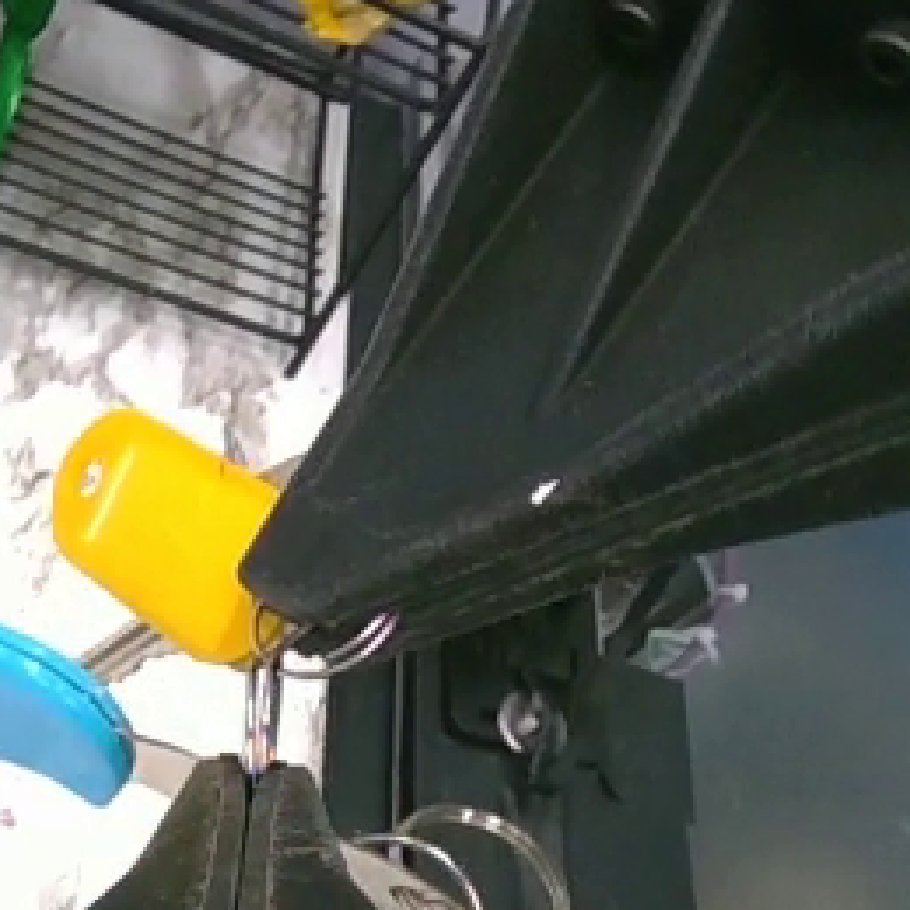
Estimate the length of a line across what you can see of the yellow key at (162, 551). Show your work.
True size ~ 2.1 cm
Endpoints: (130, 609), (216, 456)
Size in the image = sqrt((216 - 130)**2 + (609 - 456)**2) = 176 px
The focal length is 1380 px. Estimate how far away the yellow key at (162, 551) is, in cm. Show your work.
Depth = focal length * true size / size in the image = 1380 * 2.1 / 176 = 16.5 cm
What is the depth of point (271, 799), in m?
0.130
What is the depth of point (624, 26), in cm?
14.6
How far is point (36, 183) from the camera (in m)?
0.571
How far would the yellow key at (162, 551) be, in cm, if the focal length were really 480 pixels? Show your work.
Depth = focal length * true size / size in the image = 480 * 2.1 / 176 = 5.7 cm
